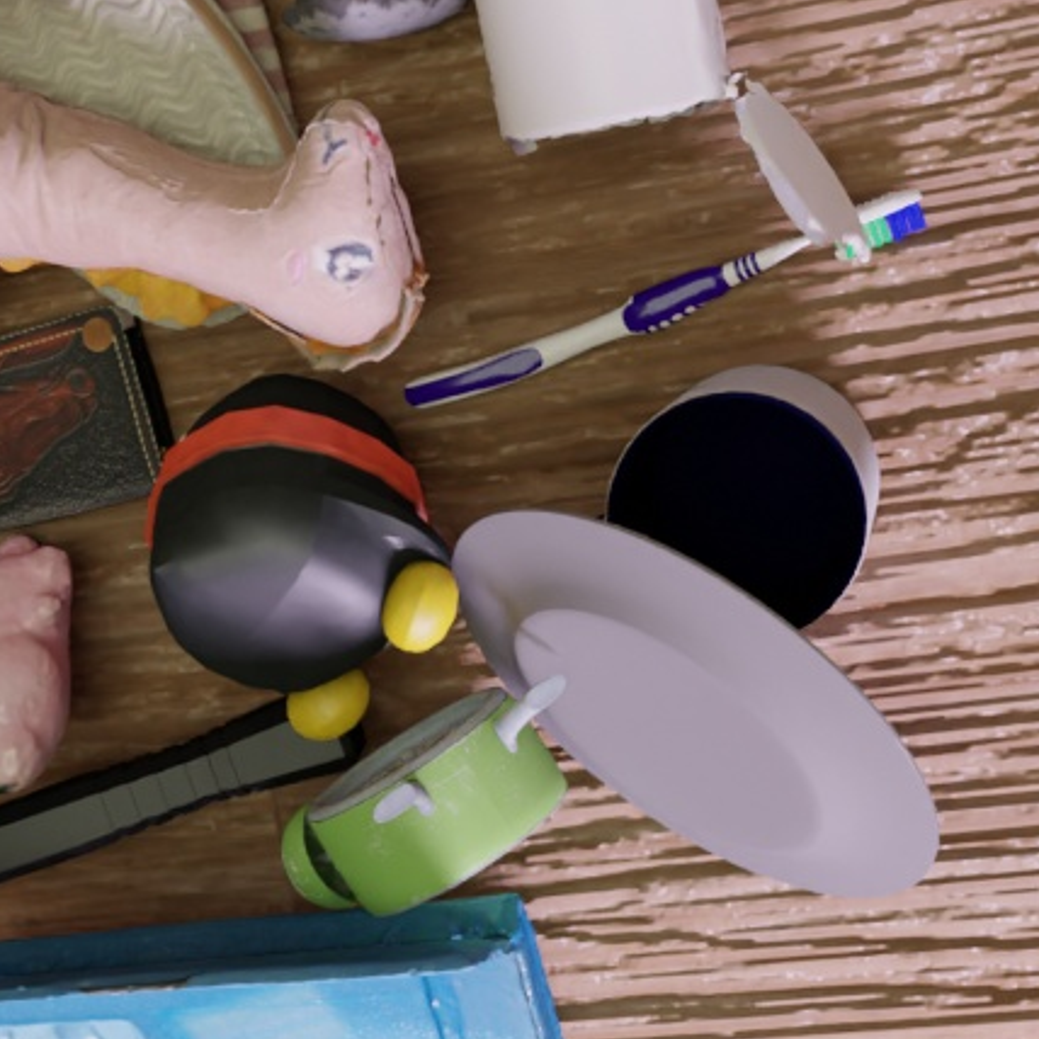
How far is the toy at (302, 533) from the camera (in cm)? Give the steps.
Opposite edges: (209, 405), (426, 652)
True size ~ 11.1 cm
Size in pixels = sqrt((426 - 209)**2 + (652 - 405)**2) = 329 px
Focal length ~ 2230 px
Depth = focal length * true size / size in pixels = 2230 * 11.1 / 329 = 75.2 cm
